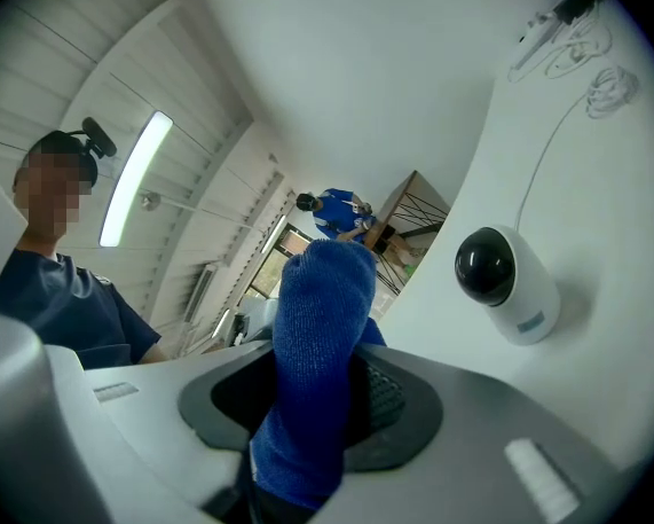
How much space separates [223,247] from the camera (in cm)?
314.8

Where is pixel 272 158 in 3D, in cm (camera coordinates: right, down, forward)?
(-96.3, -184.4, 269.2)

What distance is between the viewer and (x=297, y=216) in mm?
4135

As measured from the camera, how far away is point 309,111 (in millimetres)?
1148

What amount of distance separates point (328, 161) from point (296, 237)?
2.55 metres

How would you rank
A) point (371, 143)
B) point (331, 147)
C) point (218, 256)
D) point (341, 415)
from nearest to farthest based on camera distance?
point (341, 415) → point (371, 143) → point (331, 147) → point (218, 256)

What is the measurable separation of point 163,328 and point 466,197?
160.91 inches

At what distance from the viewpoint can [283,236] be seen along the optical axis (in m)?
4.17

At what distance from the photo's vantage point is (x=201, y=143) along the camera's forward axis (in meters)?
1.37

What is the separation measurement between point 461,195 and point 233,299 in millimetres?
4786

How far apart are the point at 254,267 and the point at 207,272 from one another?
1.40m

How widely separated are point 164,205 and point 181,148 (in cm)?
66.5

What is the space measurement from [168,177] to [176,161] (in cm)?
19.0

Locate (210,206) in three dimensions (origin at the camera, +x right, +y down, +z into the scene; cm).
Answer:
(-169.6, -80.0, 212.4)

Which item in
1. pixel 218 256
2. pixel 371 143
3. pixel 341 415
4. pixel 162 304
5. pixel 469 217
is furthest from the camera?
pixel 218 256

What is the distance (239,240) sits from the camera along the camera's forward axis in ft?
11.08

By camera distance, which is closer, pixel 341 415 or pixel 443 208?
pixel 341 415

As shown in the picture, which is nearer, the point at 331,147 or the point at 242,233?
the point at 331,147

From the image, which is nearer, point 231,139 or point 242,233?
point 231,139

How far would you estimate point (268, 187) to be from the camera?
3307mm

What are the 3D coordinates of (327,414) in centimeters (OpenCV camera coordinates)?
(0.1, 7.8, 7.2)

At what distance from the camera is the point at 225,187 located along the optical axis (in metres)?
2.17

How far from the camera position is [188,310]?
273.0 centimetres
